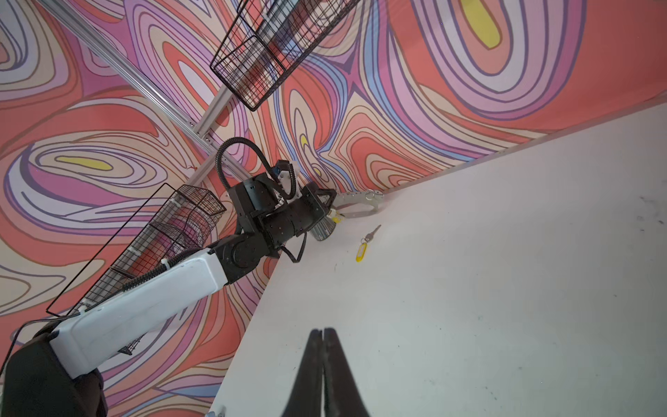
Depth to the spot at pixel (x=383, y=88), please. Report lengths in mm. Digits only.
499
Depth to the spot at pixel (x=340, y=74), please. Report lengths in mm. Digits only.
512
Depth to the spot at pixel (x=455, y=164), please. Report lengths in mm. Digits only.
550
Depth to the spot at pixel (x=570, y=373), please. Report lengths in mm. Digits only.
241
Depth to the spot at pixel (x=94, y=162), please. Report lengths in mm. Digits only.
607
